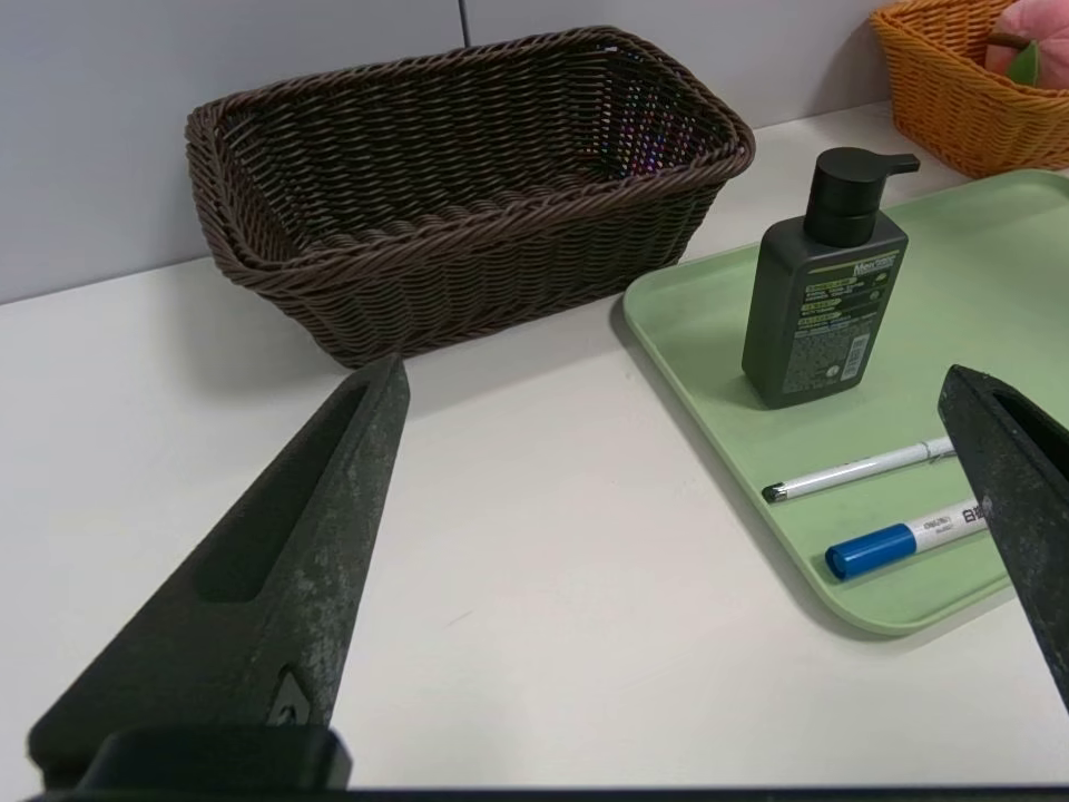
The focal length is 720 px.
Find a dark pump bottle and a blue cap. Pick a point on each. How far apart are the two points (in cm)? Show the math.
Dark pump bottle: at (829, 254), depth ≈ 32.6 cm
Blue cap: at (873, 549), depth ≈ 31.9 cm
Offset across the image ≈ 13.4 cm
Depth offset = 32.6 - 31.9 = 0.7 cm
Straight-line distance = sqrt(offset across the image^2 + depth offset^2) = sqrt(13.4^2 + 0.7^2) = 13.4 cm
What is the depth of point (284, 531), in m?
0.081
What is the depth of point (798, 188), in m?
0.557
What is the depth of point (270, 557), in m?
0.078
